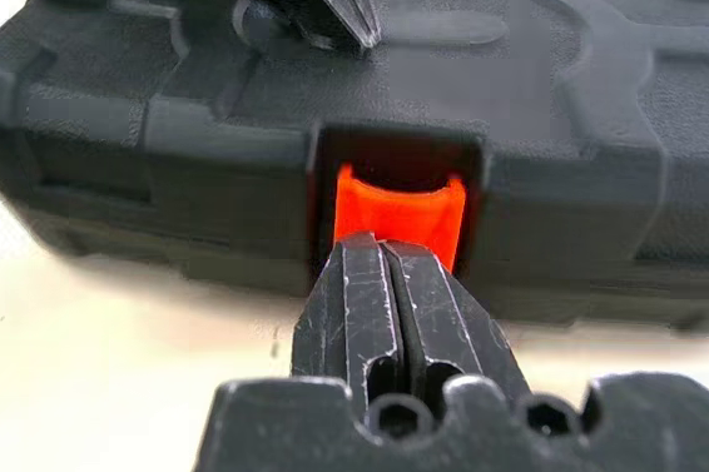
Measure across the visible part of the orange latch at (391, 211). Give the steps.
True size ≈ 2.8 cm
Opposite edges: (336, 201), (462, 225)
Apparent size = √((462 - 336)² + (225 - 201)²) = 128 px
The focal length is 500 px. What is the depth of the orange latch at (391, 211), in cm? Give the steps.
Depth = focal length × true size / apparent size = 500 × 2.8 / 128 = 10.9 cm
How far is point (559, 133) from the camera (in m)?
0.108
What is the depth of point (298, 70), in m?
0.126
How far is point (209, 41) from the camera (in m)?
0.132
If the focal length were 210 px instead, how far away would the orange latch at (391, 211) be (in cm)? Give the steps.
Depth = focal length × true size / apparent size = 210 × 2.8 / 128 = 4.6 cm
